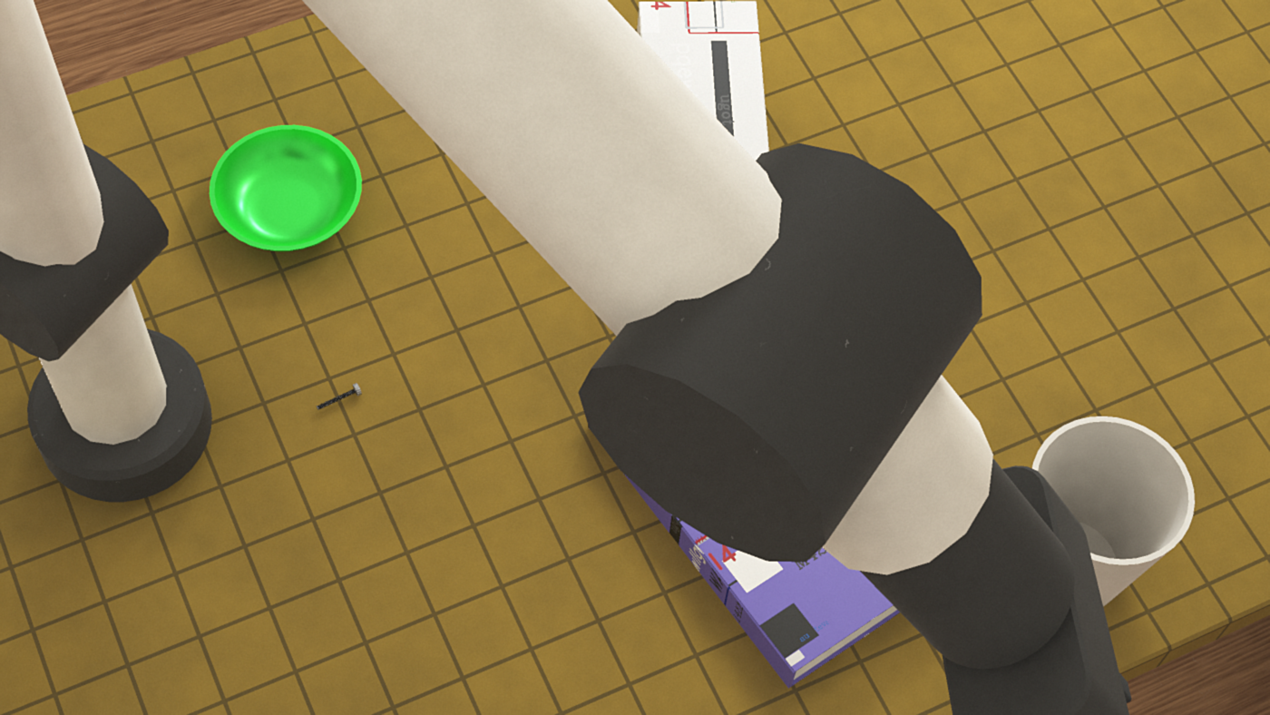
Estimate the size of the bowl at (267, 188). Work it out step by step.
Physical size ≈ 8.9 cm
Endpoints: (210, 188), (361, 188)
Size in pixels = 361 − 210 = 151 px
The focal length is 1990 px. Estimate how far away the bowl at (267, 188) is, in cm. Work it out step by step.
Distance = focal length × physical size ÷ size in pixels = 1990 × 8.9 ÷ 151 = 117.3 cm
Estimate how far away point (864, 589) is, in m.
1.056
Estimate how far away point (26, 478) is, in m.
1.094
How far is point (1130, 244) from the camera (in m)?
1.199
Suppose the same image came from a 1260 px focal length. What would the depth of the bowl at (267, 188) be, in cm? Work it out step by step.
Distance = focal length × physical size ÷ size in pixels = 1260 × 8.9 ÷ 151 = 74.3 cm
